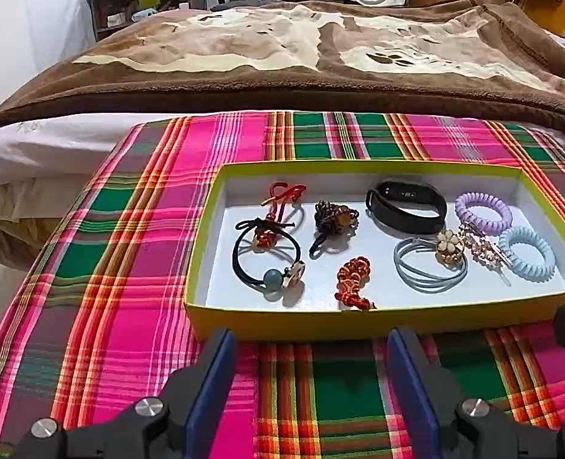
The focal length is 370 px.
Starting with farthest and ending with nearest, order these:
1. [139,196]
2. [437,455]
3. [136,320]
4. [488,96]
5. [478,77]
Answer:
[478,77], [488,96], [139,196], [136,320], [437,455]

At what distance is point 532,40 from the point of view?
1.03 meters

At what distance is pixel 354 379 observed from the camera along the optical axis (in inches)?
7.55

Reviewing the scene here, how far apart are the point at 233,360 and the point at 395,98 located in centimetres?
53.9

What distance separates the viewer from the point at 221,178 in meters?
0.30

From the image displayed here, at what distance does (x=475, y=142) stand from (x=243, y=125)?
278 millimetres

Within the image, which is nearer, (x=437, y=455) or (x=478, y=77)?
(x=437, y=455)

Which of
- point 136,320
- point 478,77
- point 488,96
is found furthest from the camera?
point 478,77

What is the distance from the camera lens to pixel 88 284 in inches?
9.68

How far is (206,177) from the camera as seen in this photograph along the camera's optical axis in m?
0.35

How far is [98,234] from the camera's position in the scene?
288mm

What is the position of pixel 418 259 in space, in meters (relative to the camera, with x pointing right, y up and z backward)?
(0.097, -0.021, -0.255)

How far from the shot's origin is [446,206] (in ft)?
0.92

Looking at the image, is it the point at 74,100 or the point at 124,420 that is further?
the point at 74,100

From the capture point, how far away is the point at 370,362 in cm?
19.9

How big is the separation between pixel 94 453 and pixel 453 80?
854 millimetres

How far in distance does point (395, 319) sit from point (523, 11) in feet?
6.41

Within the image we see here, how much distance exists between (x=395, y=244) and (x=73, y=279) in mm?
245

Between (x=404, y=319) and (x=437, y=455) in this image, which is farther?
(x=404, y=319)

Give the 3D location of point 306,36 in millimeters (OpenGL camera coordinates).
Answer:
(66, 608, -1056)

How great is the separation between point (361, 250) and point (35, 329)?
0.24 meters

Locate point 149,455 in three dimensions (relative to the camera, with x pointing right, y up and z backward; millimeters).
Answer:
(-29, -46, -64)

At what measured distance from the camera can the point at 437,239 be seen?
26.8cm
